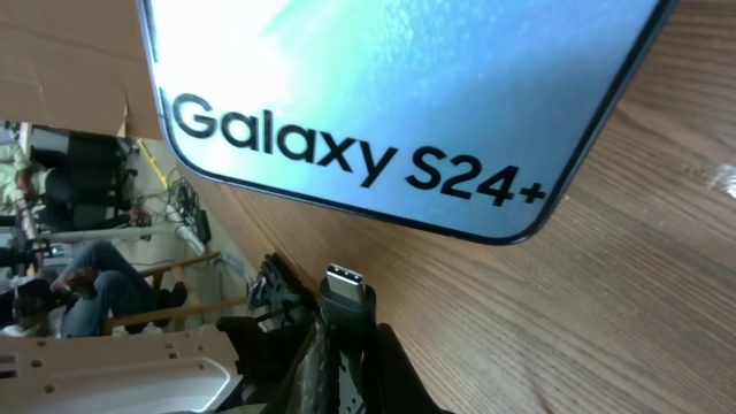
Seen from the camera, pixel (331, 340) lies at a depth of 8.2 centimeters.
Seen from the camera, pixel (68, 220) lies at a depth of 314.8 centimeters.
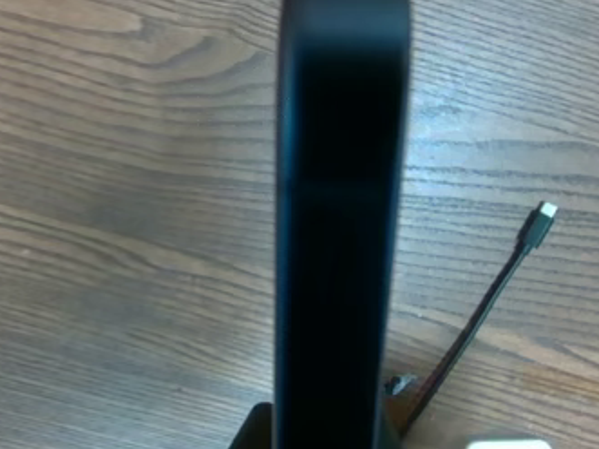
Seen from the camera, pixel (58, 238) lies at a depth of 33.8 centimeters.
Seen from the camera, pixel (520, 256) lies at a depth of 35.1 centimeters.
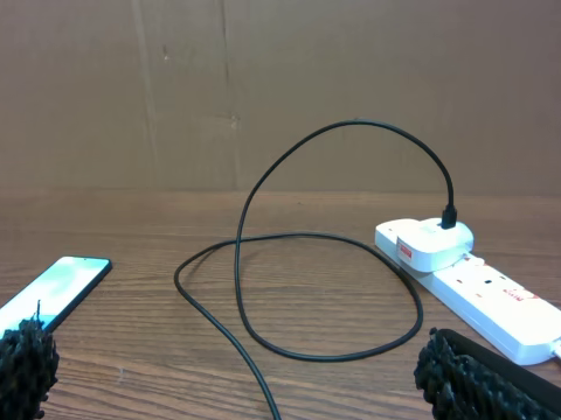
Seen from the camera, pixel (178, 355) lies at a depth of 32.6 centimeters.
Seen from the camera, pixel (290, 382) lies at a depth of 30.1 centimeters.
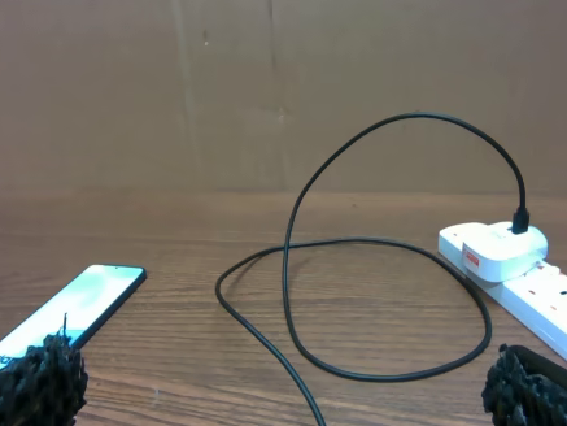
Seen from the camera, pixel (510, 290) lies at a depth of 35.5 centimeters.
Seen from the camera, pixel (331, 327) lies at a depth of 37.0 centimeters.
